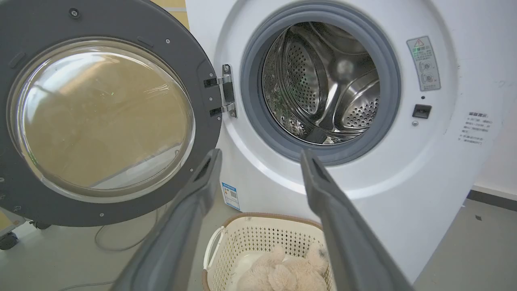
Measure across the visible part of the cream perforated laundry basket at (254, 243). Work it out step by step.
Actual size: about 27.6 cm
Endpoints: (203, 270), (302, 219)
Size in pixels = sqrt((302 - 203)^2 + (270 - 219)^2) = 111 px
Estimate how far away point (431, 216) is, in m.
0.355
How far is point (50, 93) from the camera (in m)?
0.300
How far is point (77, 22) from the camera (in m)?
0.295
